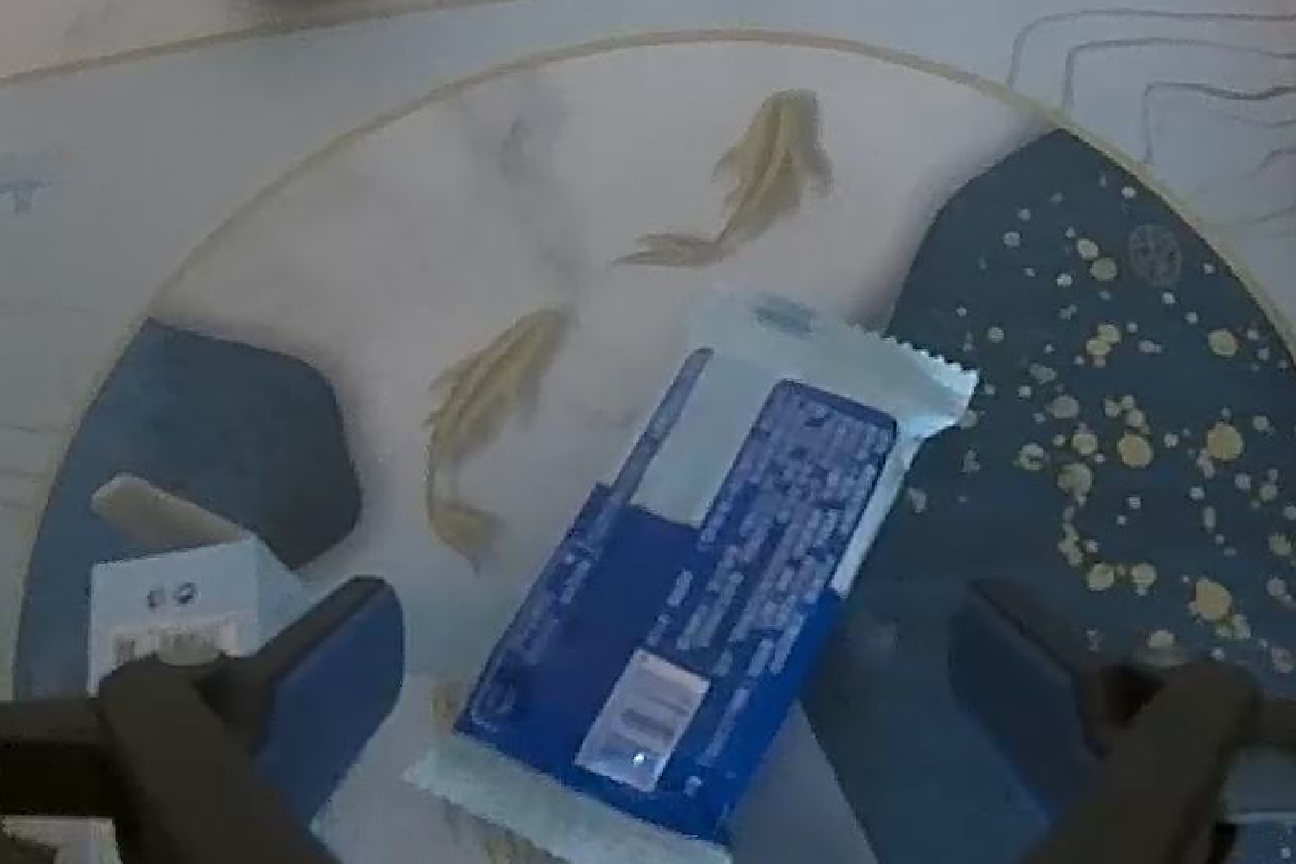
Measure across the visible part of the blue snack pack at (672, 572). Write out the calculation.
Real span ≈ 4.3 cm
Endpoints: (574, 523), (821, 646)
Apparent span = √((821 - 574)² + (646 - 523)²) = 276 px
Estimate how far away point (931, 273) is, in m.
0.216
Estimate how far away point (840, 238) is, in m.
0.222
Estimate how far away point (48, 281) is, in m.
0.244
